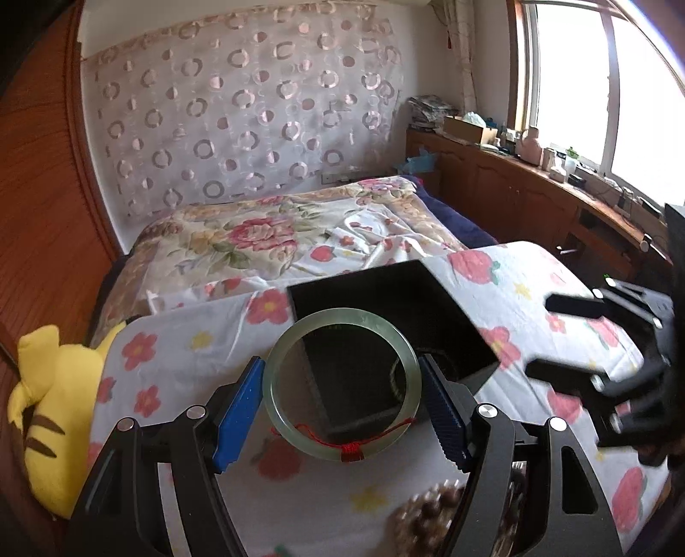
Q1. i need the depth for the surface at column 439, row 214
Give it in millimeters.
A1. 1055 mm

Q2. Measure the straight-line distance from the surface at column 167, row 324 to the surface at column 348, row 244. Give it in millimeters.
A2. 666 mm

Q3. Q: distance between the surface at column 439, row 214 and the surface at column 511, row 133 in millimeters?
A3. 1040 mm

